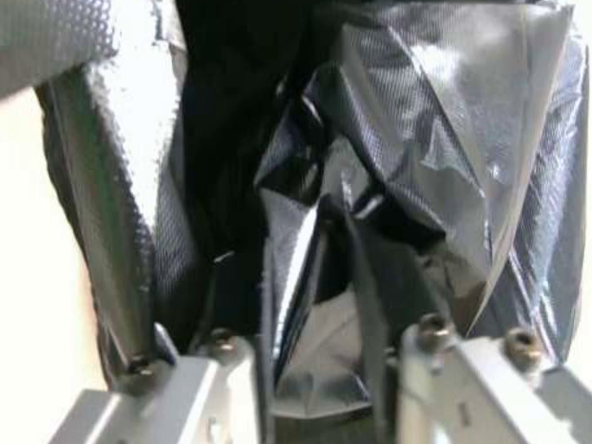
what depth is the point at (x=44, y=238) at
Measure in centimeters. Approximately 38.3 centimeters.
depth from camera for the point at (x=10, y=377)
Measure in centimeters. Approximately 41.3 centimeters.
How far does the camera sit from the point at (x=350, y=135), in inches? Approximately 5.2 inches.
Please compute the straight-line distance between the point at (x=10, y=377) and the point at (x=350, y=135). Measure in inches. Approximately 17.3 inches.
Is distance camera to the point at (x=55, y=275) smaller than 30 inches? Yes.
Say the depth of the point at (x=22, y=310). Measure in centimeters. Approximately 40.1 centimeters.
